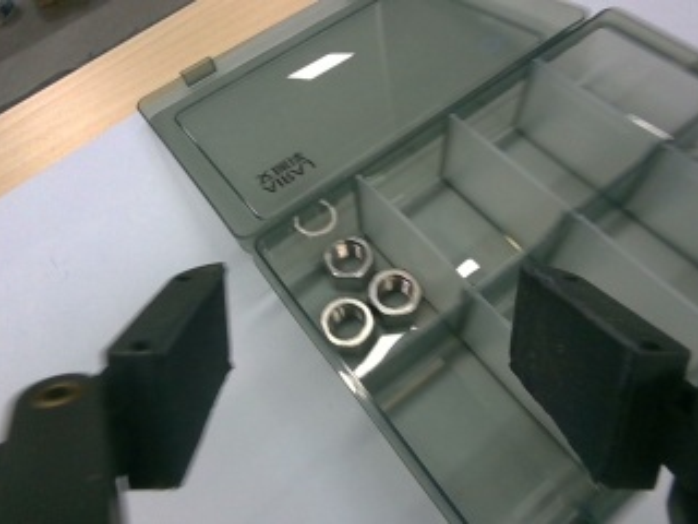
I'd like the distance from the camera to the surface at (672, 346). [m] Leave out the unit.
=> 0.069
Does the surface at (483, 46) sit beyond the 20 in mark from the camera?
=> No.
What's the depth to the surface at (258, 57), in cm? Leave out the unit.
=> 27.9
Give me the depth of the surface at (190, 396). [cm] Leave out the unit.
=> 7.5
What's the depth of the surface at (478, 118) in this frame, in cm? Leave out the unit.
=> 22.9
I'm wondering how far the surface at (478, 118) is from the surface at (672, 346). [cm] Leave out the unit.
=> 17.9
